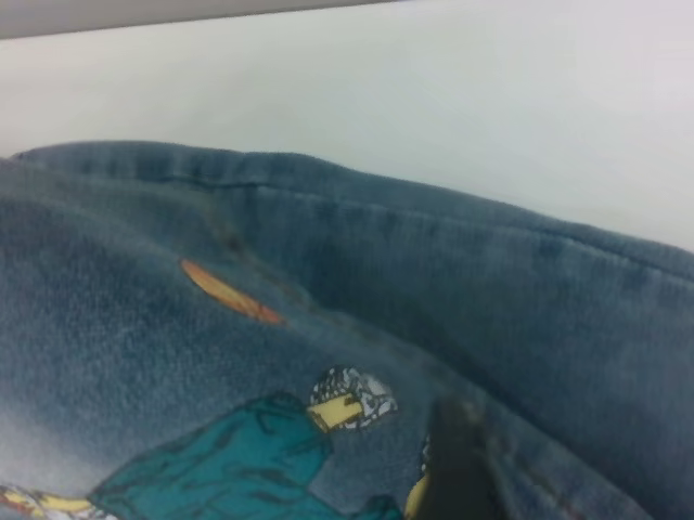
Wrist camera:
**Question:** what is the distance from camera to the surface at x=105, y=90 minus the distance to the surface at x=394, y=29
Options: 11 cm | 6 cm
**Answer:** 11 cm

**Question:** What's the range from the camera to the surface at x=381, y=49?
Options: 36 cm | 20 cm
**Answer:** 36 cm

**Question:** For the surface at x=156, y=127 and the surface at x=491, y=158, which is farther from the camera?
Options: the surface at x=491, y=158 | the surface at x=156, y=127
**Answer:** the surface at x=156, y=127

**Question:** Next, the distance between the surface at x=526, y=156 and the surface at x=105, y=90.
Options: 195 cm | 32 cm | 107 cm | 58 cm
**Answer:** 32 cm

